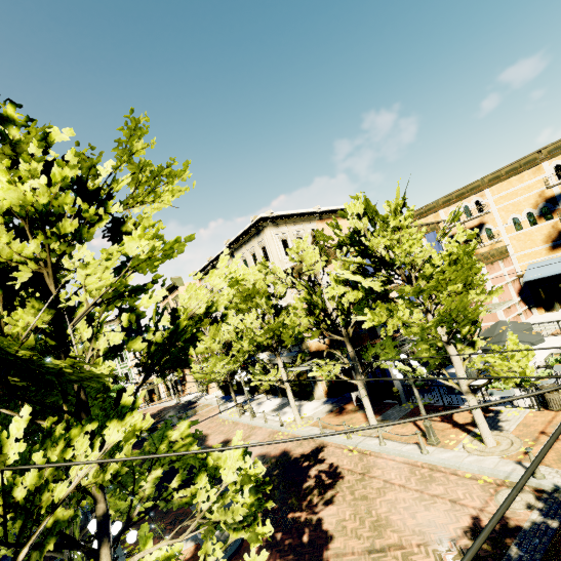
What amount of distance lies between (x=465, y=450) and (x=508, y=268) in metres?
20.5

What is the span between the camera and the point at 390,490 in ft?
37.2

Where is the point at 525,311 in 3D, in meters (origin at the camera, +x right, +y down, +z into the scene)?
(19.47, 2.50, 27.31)

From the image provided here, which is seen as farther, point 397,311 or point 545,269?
point 545,269

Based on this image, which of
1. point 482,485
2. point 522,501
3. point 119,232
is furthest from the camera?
point 482,485

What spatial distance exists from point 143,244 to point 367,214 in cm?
981

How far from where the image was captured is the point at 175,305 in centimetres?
4466

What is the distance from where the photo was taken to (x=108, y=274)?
3.48m

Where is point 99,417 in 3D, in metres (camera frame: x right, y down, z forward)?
(-3.70, 2.81, 6.43)

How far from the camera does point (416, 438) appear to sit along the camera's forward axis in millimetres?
14185

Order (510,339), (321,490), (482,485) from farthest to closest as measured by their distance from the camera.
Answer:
(321,490) > (510,339) > (482,485)

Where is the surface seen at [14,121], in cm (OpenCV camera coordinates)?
(-341, -203, 407)

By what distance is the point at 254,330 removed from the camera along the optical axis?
19.9 meters

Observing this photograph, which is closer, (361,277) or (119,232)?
(119,232)

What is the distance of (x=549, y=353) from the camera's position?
64.3 ft

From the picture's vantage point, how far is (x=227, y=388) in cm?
3559

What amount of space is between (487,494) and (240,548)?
781 centimetres

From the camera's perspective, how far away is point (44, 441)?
453cm

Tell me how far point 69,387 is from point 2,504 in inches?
191

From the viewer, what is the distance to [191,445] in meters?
6.27

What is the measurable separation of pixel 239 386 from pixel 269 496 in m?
22.4

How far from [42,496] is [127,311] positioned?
2.68m
